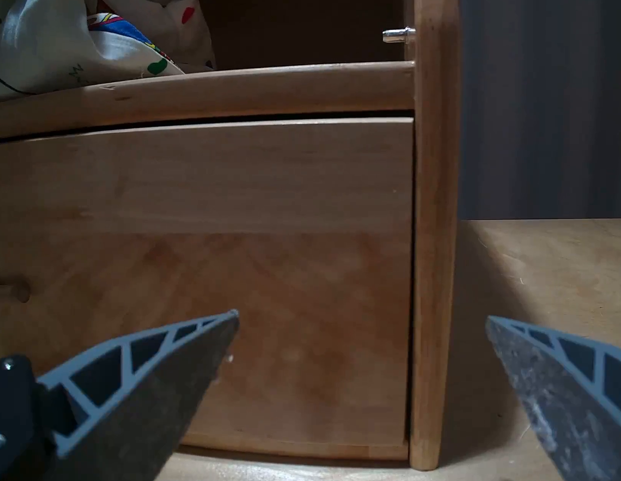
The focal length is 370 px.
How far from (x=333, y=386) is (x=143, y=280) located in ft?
0.28

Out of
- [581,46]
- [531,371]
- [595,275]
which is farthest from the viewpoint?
[581,46]

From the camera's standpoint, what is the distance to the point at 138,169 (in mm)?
131

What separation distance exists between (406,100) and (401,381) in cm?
10.8

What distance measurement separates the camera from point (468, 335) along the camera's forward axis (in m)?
0.25

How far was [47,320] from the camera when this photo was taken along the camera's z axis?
0.17 metres

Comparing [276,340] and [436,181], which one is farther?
[276,340]

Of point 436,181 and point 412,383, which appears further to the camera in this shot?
point 412,383

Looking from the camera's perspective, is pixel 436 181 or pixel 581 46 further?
pixel 581 46

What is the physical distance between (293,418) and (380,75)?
0.14 metres

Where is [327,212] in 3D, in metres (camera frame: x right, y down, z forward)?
(0.005, -0.009, 0.126)

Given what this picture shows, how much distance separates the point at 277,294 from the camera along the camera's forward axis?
14.2 centimetres

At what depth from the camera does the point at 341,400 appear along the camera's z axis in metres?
0.16

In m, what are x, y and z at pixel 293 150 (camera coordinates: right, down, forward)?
(-0.006, -0.029, 0.120)

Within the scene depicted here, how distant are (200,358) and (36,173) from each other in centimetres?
10.8

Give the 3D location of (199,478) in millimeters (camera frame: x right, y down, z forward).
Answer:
(-54, 111, 171)

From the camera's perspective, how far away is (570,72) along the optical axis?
0.78 m

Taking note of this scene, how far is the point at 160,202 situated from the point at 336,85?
0.243 ft

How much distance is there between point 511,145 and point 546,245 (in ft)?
1.99

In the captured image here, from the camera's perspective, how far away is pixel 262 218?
13.1 centimetres

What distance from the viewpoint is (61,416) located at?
63 millimetres

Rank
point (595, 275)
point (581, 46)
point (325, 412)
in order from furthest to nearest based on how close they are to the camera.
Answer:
point (581, 46), point (595, 275), point (325, 412)

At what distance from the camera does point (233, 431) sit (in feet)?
0.58
